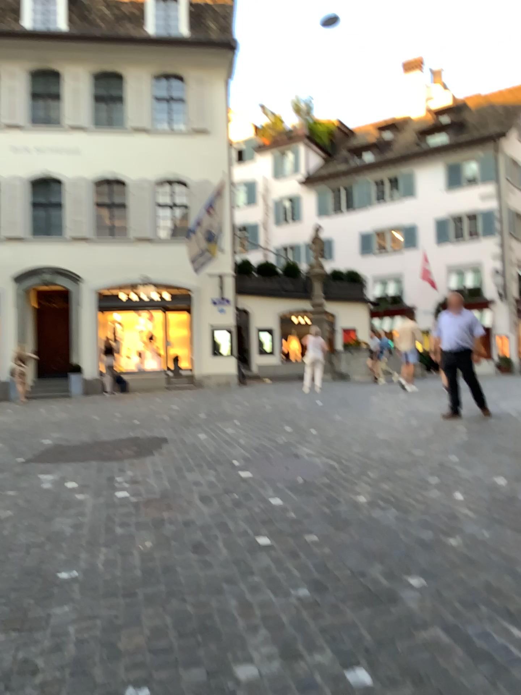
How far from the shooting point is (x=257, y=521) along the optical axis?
13.4 feet

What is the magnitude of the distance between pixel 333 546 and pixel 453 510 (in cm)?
115

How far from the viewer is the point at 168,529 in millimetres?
3934

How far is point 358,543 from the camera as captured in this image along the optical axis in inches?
144

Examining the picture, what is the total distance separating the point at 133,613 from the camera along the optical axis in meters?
2.74

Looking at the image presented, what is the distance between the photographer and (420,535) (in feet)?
12.4

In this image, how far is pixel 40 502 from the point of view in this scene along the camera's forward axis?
15.1 feet

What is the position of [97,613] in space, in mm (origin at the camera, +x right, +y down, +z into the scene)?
(-778, 1317, 2742)

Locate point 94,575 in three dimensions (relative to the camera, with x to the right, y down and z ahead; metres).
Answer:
(-0.92, 1.31, 3.18)

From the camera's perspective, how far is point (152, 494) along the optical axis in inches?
188

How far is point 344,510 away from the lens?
4.30 meters

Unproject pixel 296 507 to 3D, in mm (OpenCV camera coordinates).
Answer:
(280, 1288, 4375)

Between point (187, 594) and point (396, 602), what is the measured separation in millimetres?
1064

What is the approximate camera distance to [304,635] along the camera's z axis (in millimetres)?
2562
